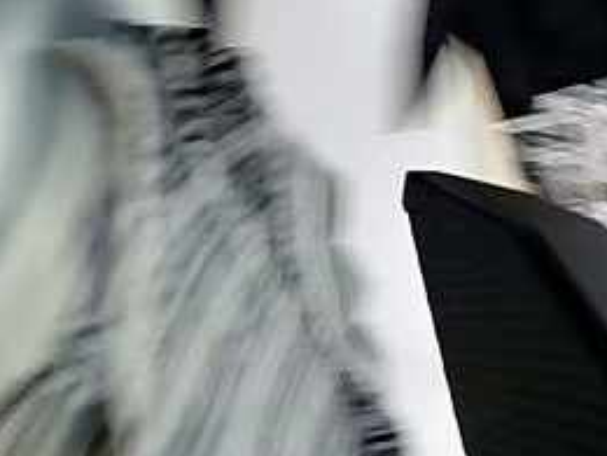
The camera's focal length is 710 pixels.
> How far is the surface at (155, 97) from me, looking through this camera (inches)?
Around 9.2 inches.
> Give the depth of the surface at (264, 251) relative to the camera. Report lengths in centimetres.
Depth: 29.2 centimetres.
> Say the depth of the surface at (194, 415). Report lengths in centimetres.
I'd say 23.1 centimetres.
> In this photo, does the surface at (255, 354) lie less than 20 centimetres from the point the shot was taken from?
nope
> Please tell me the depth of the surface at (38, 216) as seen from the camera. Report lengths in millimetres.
188 millimetres, roughly.
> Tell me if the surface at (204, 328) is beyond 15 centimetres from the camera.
yep
